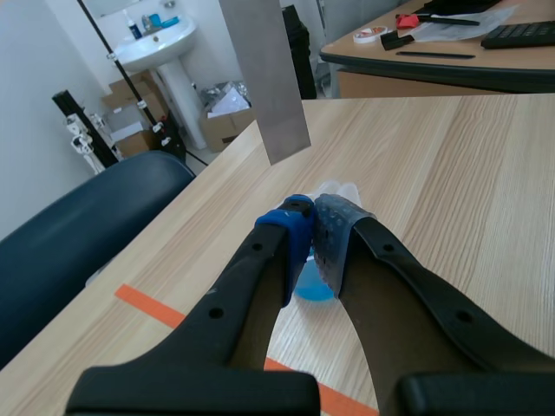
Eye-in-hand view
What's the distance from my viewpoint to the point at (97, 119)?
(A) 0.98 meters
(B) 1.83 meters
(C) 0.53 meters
B
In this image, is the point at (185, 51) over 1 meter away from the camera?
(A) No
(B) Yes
B
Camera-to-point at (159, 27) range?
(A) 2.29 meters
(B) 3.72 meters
A
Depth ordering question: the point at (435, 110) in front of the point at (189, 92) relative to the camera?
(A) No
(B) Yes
B
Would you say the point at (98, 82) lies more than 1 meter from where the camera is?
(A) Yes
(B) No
A
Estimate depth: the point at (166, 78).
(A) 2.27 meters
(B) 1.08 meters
A
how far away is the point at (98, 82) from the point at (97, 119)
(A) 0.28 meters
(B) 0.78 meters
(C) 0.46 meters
B
